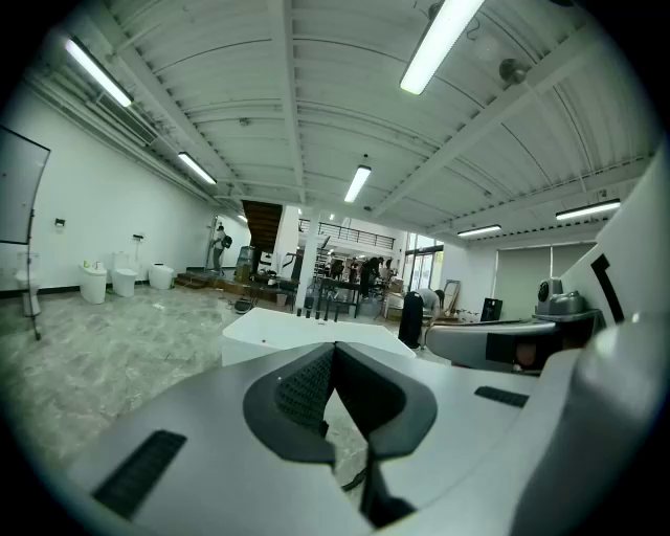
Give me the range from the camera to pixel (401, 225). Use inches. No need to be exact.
~175 in.
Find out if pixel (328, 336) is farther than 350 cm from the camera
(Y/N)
N.
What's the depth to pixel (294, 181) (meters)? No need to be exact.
~3.23 m.
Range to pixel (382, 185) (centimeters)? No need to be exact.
~288 cm.
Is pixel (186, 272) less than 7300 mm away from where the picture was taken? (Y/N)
Y.
